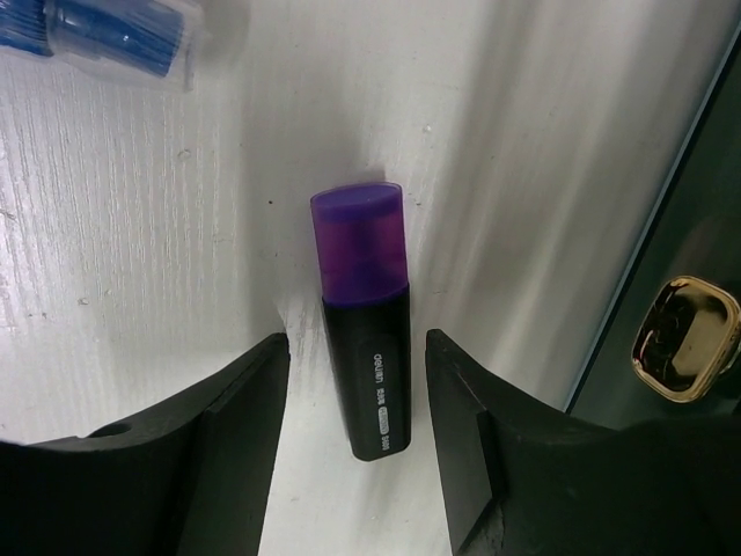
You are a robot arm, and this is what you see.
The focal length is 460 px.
Would the brass knob mostly fit inside a crop of the image's right half?
Answer:
yes
If someone behind the camera can't find the purple cap seen at <359, 219>, should I say check to the right or left of the brass knob?
Answer:
left
Trimming the image upward from its lower edge, which of the brass knob or the purple cap seen at <359, 219> is the last to be trimmed off?
Answer:
the purple cap
